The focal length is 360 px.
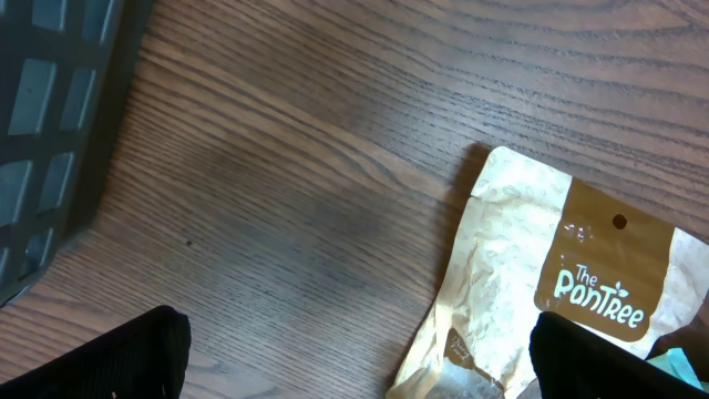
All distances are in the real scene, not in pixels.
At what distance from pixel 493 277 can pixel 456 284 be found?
0.073 feet

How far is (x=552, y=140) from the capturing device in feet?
0.635

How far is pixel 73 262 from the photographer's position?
218 millimetres

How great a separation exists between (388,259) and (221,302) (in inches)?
4.16

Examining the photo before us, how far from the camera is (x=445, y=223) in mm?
205

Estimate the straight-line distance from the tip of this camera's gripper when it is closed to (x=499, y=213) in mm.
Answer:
108

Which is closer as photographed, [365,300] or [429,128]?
[429,128]

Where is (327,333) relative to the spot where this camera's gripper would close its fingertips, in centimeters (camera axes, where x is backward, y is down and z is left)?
(-12.6, 4.8, 1.7)

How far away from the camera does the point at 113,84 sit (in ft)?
0.598

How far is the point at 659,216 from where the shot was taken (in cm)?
19.9

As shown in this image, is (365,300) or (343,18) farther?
(365,300)

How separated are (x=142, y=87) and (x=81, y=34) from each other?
4.9 centimetres

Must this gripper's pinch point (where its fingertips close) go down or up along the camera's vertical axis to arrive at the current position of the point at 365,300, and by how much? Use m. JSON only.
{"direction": "down", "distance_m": 0.027}

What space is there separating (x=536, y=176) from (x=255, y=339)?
0.187 metres

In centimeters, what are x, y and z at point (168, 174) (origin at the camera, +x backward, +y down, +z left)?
(-20.4, -1.5, 10.7)

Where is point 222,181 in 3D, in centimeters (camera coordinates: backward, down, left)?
(-20.4, -1.1, 7.6)

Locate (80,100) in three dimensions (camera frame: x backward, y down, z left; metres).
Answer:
(-0.160, -0.045, 0.124)

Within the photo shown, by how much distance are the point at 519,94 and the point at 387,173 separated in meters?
0.081

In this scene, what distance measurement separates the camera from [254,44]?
0.618 feet

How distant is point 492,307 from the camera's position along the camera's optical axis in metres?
0.176

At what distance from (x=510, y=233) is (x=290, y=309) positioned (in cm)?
13.3

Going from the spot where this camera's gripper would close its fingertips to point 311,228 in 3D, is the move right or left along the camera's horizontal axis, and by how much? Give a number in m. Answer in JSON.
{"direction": "left", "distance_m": 0.025}

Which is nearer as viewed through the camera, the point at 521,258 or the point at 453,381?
the point at 521,258

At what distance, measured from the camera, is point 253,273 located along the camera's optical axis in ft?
0.705

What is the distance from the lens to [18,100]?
0.412ft
